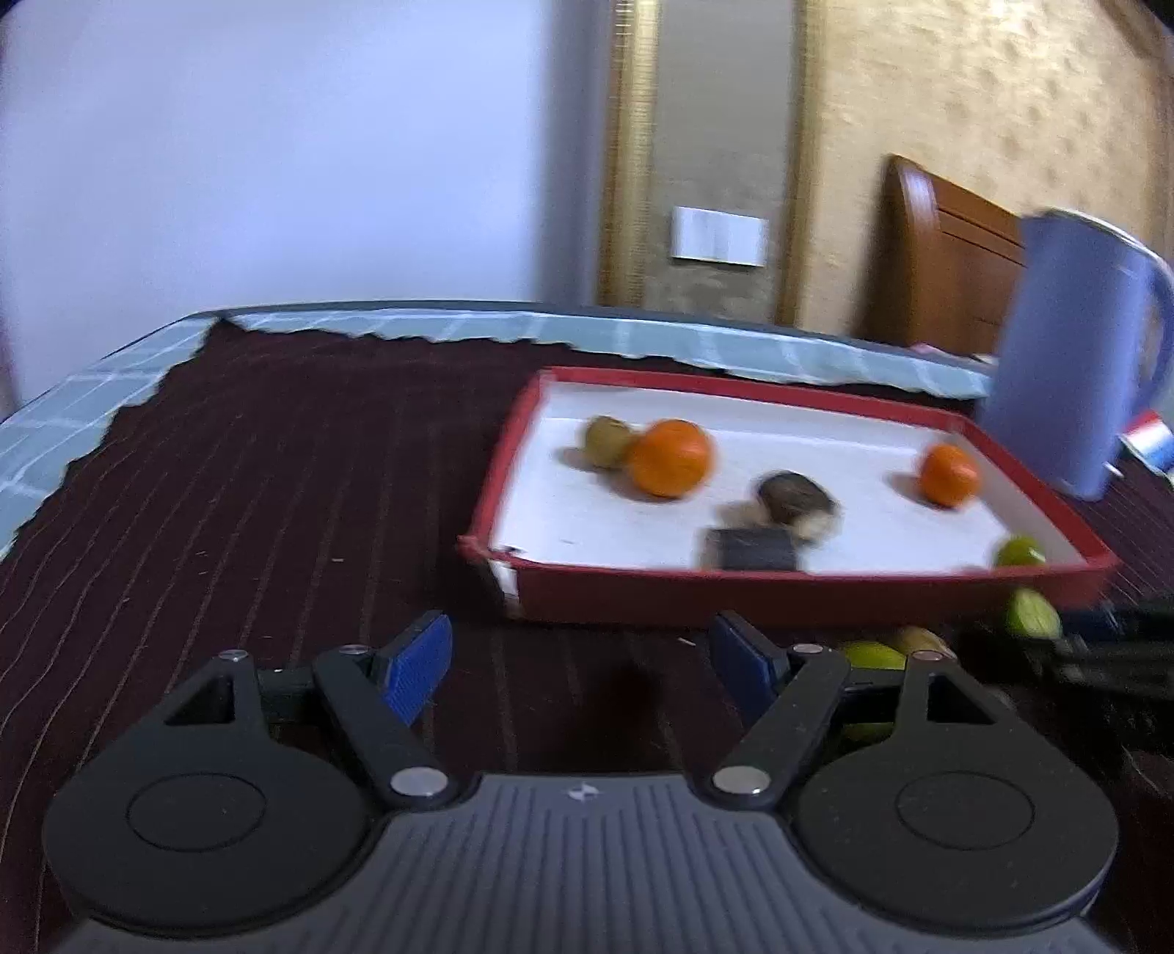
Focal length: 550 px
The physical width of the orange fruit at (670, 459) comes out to four centimetres.
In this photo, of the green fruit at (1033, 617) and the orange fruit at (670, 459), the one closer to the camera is the green fruit.
